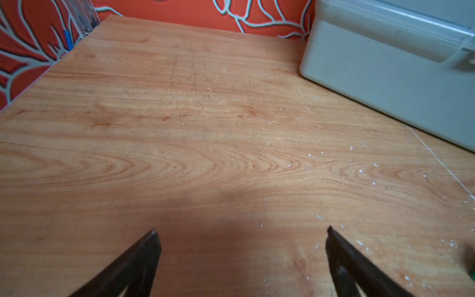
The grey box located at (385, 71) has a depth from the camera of 243 millimeters.
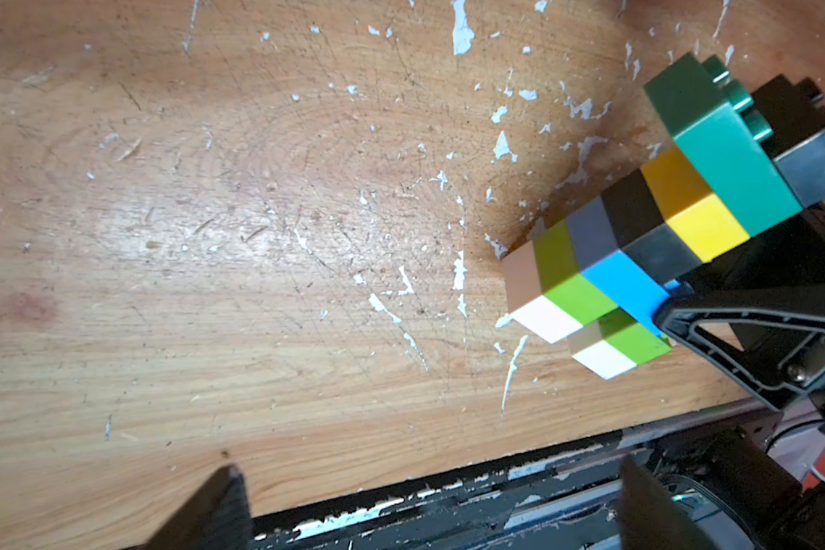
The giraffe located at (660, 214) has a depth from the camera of 197 millimeters.
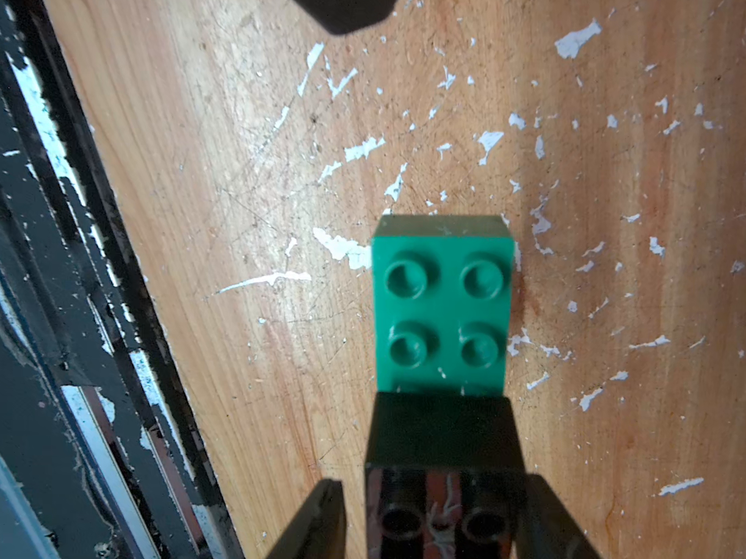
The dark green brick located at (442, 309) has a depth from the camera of 97 millimeters.
